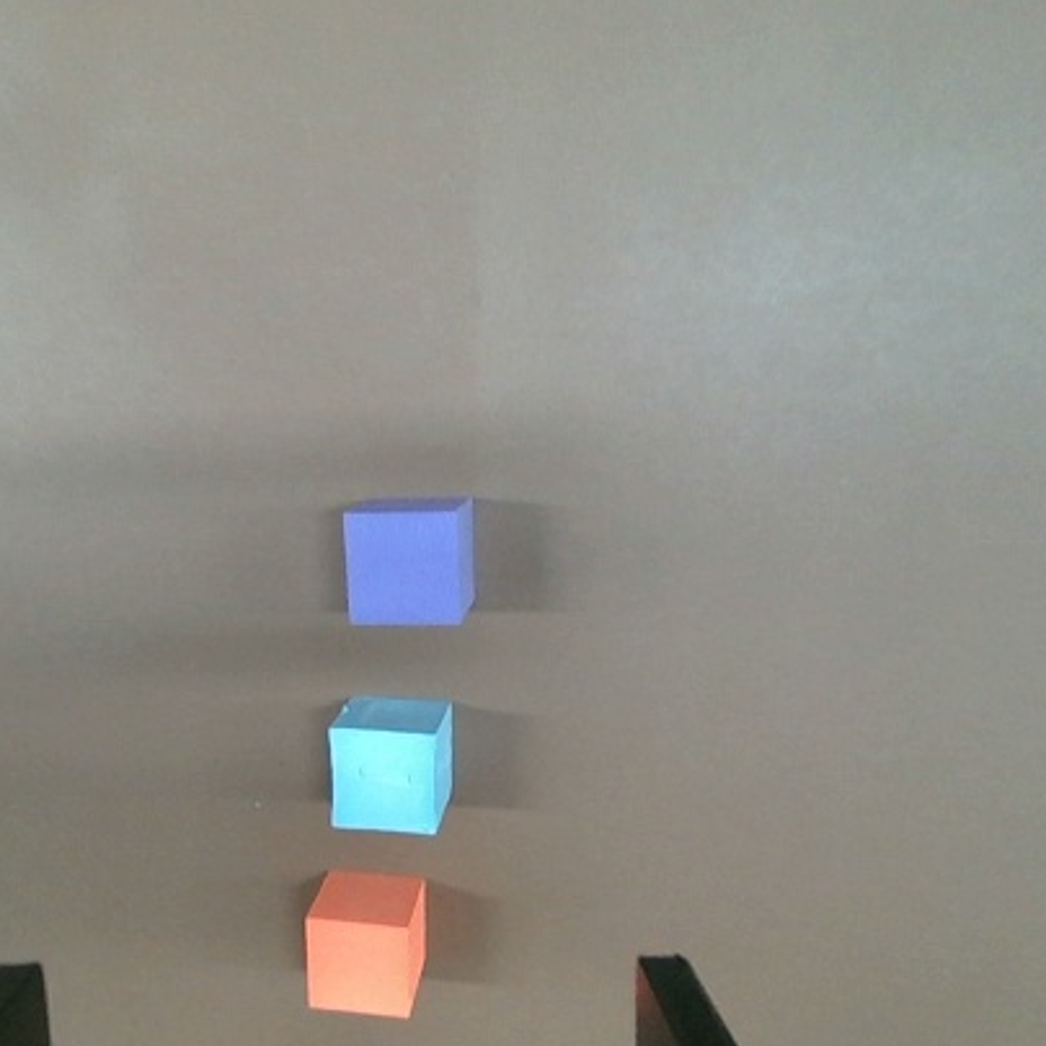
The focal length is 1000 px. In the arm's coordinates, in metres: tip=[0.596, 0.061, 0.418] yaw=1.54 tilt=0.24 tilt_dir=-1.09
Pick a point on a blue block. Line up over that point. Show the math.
Blue block: at (388, 763)
Spot straight below the gripper: (539, 544)
Gap right in the image: about -0.076 m
Gap up in the image: about -0.112 m
Image right, in the arm's axes = (cos(yaw), sin(yaw)) = (cos(1.54), sin(1.54)) = (0.031, 1.000)
Image up, in the arm's axes = (-sin(yaw), cos(yaw)) = (-1.000, 0.031)
Move = gap right * image right + gap up * image up = -0.076 * (0.031, 1.000) + (-0.112) * (-1.000, 0.031) = (0.110, -0.079) m
Goal = tip + move = (0.596, 0.061) + (0.110, -0.079) = (0.706, -0.018) m
Length of the move = sqrt(0.110^2 + (-0.079)^2) = 0.135 m
Already lined up (within 0.02 m)? 0.135 >= 0.02, so no
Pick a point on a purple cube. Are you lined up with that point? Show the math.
Purple cube: at (409, 559)
Spot straight below the gripper: (539, 544)
Gap right in the image: about -0.062 m
Gap up in the image: about 0.001 m
Image right, in the arm's axes = (cos(yaw), sin(yaw)) = (cos(1.54), sin(1.54)) = (0.031, 1.000)
Image up, in the arm's axes = (-sin(yaw), cos(yaw)) = (-1.000, 0.031)
Move = gap right * image right + gap up * image up = -0.062 * (0.031, 1.000) + 0.001 * (-1.000, 0.031) = (-0.003, -0.062) m
Goal = tip + move = (0.596, 0.061) + (-0.003, -0.062) = (0.593, -0.001) m
Length of the move = sqrt((-0.003)^2 + (-0.062)^2) = 0.062 m
Lined up (within 0.02 m)? 0.062 >= 0.02, so no
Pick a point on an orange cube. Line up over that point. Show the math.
Orange cube: at (368, 941)
Spot straight below the gripper: (539, 544)
Gap right in the image: about -0.092 m
Gap up in the image: about -0.229 m
Image right, in the arm's axes = (cos(yaw), sin(yaw)) = (cos(1.54), sin(1.54)) = (0.031, 1.000)
Image up, in the arm's axes = (-sin(yaw), cos(yaw)) = (-1.000, 0.031)
Move = gap right * image right + gap up * image up = -0.092 * (0.031, 1.000) + (-0.229) * (-1.000, 0.031) = (0.226, -0.099) m
Goal = tip + move = (0.596, 0.061) + (0.226, -0.099) = (0.822, -0.038) m
Length of the move = sqrt(0.226^2 + (-0.099)^2) = 0.247 m
Already lined up (within 0.02 m)? 0.247 >= 0.02, so no
